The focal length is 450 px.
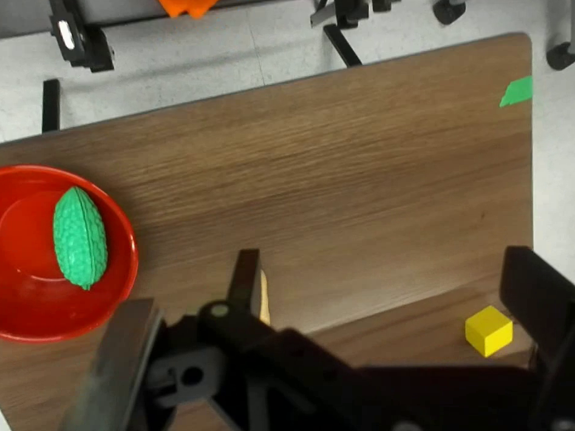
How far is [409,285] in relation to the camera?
537mm

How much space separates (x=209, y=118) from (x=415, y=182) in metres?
0.235

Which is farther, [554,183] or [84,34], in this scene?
[554,183]

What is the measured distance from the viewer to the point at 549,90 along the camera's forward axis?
52.07 inches

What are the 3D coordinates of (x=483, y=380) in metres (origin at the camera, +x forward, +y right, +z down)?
(0.090, 0.041, 0.034)

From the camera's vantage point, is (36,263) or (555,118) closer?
(36,263)

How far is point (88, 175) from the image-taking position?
0.420 m

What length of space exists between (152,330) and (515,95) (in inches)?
20.02

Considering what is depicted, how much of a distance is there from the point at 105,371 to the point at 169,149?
14.07 inches

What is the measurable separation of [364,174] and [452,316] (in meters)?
0.234

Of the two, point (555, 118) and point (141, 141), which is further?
point (555, 118)

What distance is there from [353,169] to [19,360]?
1.282 feet

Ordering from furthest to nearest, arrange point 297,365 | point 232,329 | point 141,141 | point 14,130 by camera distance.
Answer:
point 14,130
point 141,141
point 232,329
point 297,365

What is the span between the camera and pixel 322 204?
0.480 m

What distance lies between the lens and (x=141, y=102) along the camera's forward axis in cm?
107.6

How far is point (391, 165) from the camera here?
485mm

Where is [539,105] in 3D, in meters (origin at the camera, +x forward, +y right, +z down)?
(1.332, 0.769, -0.335)

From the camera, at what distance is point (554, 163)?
141.1cm

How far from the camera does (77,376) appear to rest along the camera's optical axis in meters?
0.477

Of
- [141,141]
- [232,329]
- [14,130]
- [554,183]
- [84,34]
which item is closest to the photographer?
[232,329]

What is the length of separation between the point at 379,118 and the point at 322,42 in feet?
2.426

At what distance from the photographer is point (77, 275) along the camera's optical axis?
401 millimetres

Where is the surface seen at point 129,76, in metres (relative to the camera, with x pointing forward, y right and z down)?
(1.052, -0.366, -0.322)
